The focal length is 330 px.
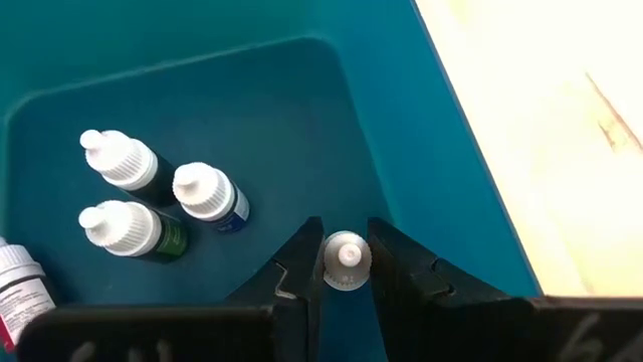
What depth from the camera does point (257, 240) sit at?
0.454 feet

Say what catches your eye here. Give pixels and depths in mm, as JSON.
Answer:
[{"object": "small white-capped bottle", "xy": [346, 258], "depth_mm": 96}]

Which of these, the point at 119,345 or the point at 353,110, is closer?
the point at 119,345

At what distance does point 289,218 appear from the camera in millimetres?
141

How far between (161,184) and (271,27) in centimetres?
9.4

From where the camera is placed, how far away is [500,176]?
0.149 metres

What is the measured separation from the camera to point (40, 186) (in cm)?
14.6

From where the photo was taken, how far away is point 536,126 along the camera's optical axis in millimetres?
157

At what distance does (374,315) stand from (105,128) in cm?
14.9

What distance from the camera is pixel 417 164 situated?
4.74 inches

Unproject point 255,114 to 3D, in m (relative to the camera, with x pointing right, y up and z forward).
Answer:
(-0.030, 0.032, 0.157)

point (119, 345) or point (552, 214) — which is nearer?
point (119, 345)

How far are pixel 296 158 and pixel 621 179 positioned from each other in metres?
0.149

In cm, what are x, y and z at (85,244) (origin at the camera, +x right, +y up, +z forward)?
(-9.9, -2.8, 13.8)

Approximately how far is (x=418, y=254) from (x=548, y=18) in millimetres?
178

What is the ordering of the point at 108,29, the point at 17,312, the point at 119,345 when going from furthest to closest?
the point at 108,29, the point at 17,312, the point at 119,345

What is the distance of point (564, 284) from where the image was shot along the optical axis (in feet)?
0.442

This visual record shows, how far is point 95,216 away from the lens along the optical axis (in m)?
0.093
